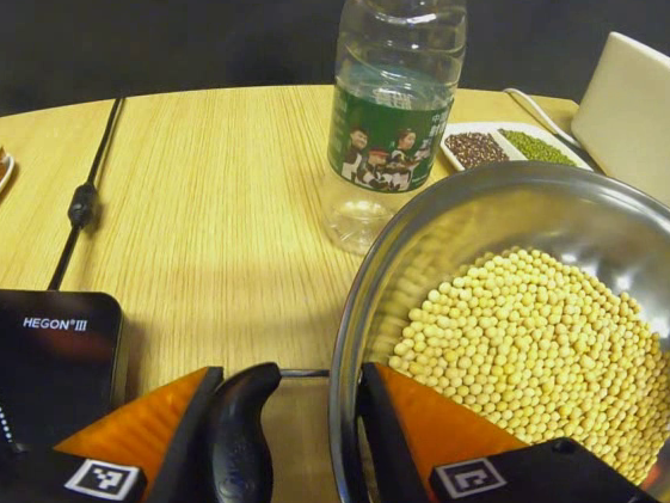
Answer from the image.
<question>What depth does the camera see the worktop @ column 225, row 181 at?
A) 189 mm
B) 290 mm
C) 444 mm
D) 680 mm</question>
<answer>B</answer>
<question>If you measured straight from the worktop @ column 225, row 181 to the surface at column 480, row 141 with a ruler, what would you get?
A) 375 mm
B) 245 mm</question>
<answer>B</answer>
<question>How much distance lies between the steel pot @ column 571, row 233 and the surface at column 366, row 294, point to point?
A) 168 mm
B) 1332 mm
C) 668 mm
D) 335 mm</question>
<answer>A</answer>
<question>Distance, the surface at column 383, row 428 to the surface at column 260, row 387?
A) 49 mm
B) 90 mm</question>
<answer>A</answer>
